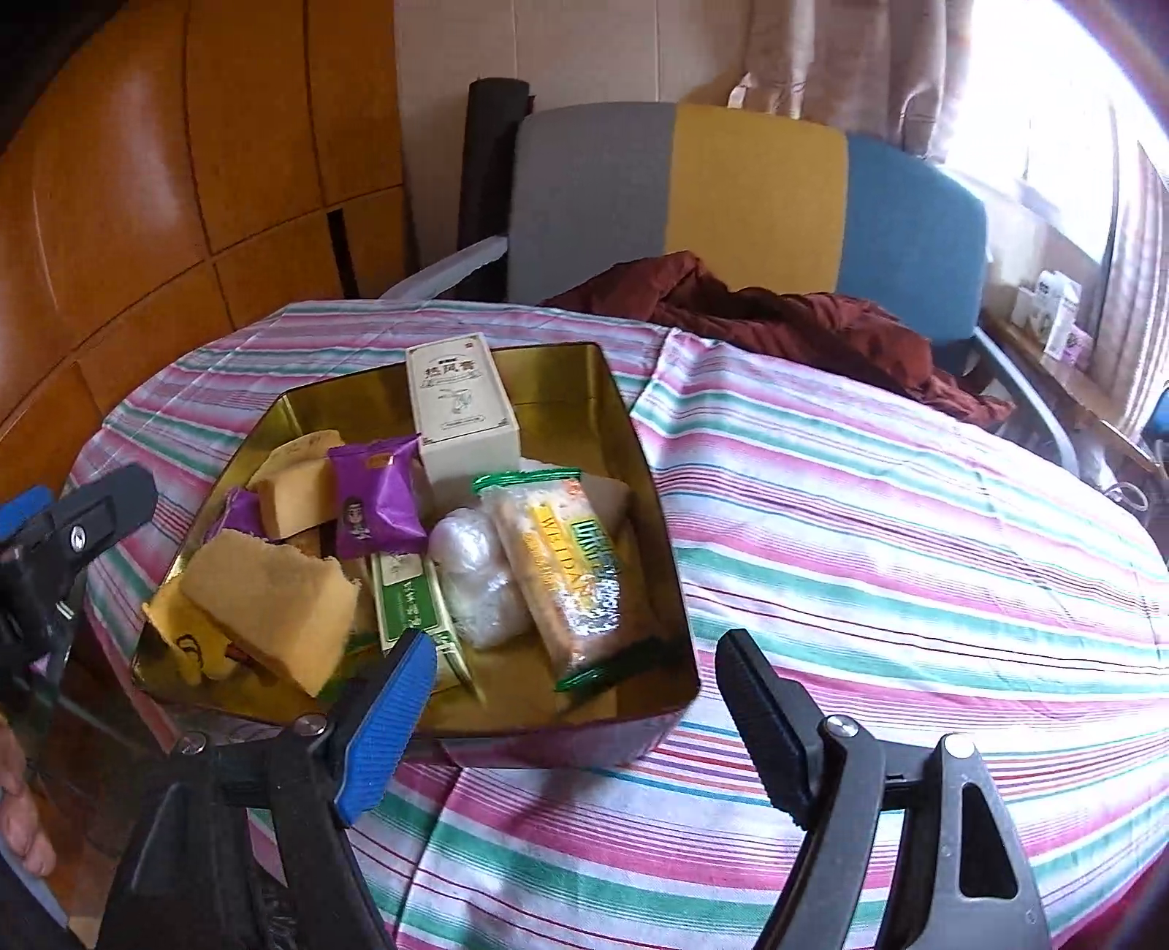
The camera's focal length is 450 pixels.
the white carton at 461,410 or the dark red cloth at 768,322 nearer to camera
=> In the depth comparison of the white carton at 461,410 and the dark red cloth at 768,322, the closer one is the white carton.
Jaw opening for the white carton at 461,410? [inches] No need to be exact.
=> The white carton at 461,410 is roughly 2 inches across.
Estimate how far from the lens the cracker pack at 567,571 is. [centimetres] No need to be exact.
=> The distance from the camera to the cracker pack at 567,571 is 20 centimetres.
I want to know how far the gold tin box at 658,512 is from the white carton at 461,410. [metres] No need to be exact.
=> The 3D distance between the gold tin box at 658,512 and the white carton at 461,410 comes to 0.11 metres.
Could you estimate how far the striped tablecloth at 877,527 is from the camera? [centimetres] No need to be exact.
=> The distance from the camera to the striped tablecloth at 877,527 is 26 centimetres.
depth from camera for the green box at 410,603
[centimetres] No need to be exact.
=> From where the picture was taken, the green box at 410,603 is about 18 centimetres away.
